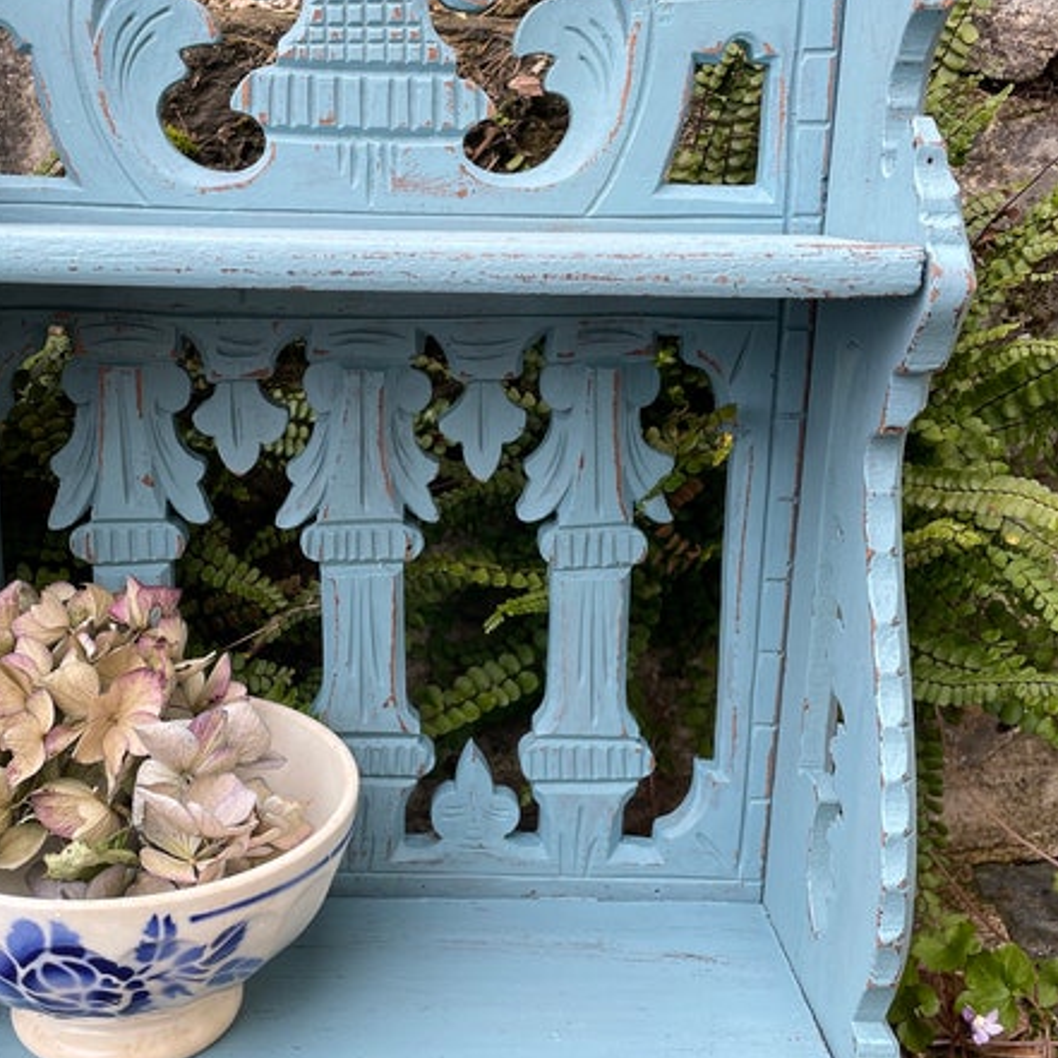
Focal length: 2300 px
How long would a straight line from the bowl foot at pixel (128, 1035) to the porcelain bowl at pixel (125, 936) be, in millimeters? The real-world distance between the bowl foot at pixel (128, 1035) and the porcelain bowl at pixel (125, 936) is approximately 60 mm.
The blue painted wooden shelf at pixel (365, 260) — depth, in millimeters? The depth of the blue painted wooden shelf at pixel (365, 260) is 637 mm.
